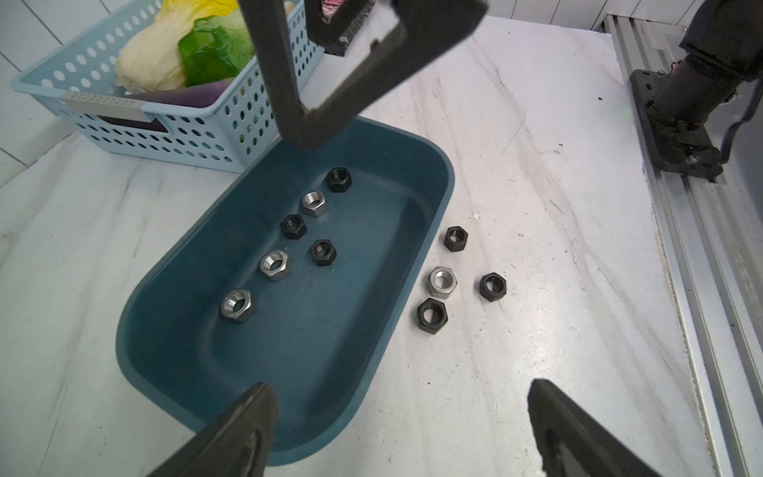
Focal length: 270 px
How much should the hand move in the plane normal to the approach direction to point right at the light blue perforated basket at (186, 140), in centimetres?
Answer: The gripper should go 20.3 cm left and 5.0 cm up.
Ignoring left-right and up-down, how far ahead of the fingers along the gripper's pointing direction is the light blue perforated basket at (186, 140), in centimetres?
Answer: Still 21.6 cm.
